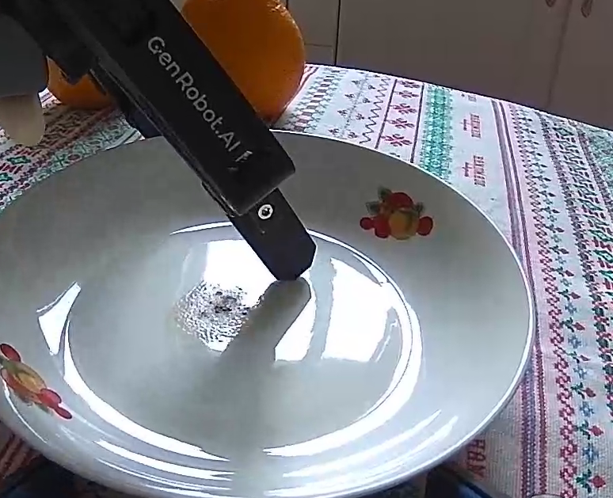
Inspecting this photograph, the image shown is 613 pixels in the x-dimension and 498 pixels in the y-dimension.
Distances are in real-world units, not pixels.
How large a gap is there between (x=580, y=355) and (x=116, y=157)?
191 millimetres

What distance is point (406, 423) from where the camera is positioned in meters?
0.150

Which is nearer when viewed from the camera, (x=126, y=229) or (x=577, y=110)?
(x=126, y=229)

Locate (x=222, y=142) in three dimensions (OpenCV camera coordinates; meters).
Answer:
(-0.021, -0.027, 0.146)

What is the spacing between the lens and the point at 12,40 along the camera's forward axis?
0.154 metres

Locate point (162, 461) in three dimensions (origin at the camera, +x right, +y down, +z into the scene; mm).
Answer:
(-36, 54, 140)

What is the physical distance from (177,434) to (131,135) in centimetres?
22.6

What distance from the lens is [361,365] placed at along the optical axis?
0.170m

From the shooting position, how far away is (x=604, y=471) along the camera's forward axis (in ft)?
0.522

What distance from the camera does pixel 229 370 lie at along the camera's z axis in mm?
165

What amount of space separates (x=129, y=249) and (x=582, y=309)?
0.181 m

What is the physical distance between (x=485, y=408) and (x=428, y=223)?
3.67 inches

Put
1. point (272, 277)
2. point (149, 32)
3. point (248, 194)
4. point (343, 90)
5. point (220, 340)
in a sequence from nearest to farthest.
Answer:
1. point (149, 32)
2. point (248, 194)
3. point (220, 340)
4. point (272, 277)
5. point (343, 90)

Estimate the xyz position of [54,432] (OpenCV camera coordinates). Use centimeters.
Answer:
(-5.6, 4.0, 11.9)

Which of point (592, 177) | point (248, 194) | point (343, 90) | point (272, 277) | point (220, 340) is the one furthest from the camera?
point (343, 90)

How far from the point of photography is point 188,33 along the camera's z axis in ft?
0.439

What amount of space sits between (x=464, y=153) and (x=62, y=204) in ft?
0.759

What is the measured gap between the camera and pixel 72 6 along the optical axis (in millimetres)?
126

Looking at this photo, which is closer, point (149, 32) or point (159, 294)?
point (149, 32)

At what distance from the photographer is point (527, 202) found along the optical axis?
0.300 m

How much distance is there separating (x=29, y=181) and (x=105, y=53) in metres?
0.176

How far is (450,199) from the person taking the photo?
0.688 feet

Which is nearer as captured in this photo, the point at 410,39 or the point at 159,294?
the point at 159,294
